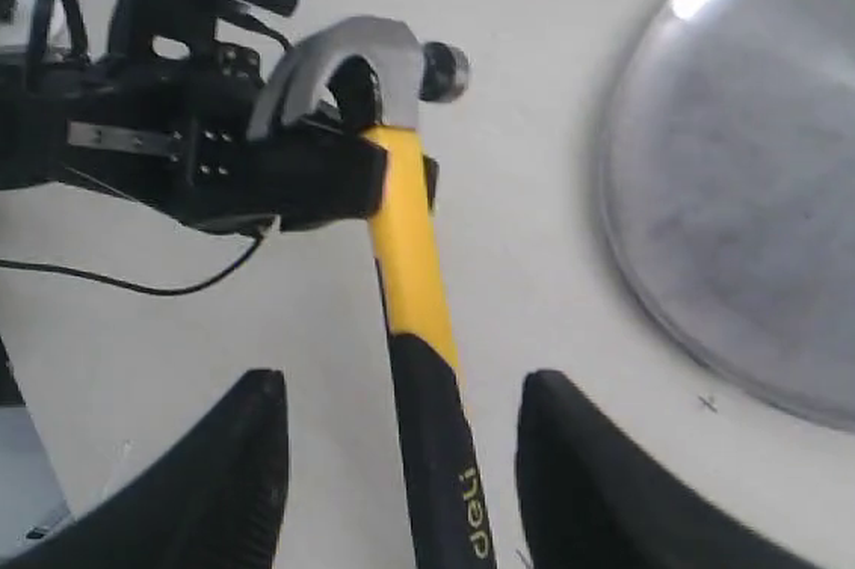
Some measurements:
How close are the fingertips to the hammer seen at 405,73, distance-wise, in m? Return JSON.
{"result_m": 0.156}
